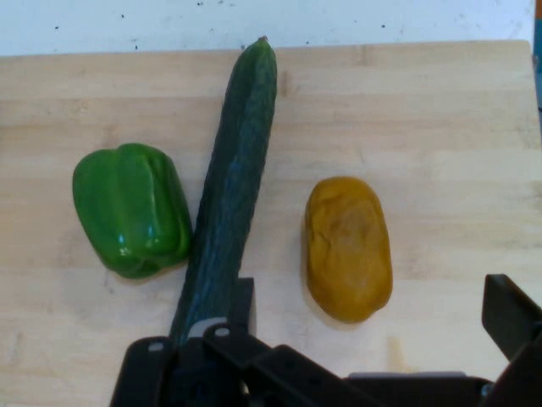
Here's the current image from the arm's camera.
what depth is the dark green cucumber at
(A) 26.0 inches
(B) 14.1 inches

B

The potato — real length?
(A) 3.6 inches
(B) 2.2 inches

A

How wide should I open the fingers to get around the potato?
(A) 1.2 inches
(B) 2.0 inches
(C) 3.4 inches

B

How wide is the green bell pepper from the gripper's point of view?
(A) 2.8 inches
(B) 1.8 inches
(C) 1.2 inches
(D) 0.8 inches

A

